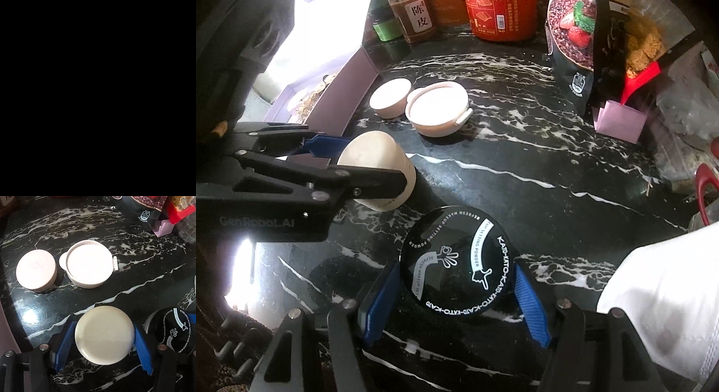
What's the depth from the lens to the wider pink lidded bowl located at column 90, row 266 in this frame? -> Approx. 5.6 inches
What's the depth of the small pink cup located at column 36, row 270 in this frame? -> Approx. 5.0 inches
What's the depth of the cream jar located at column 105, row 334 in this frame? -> Approx. 3.9 inches
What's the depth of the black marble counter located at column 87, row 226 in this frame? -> Approx. 7.1 inches
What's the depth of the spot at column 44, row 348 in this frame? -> Approx. 3.0 inches
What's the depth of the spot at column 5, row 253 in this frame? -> Approx. 5.7 inches
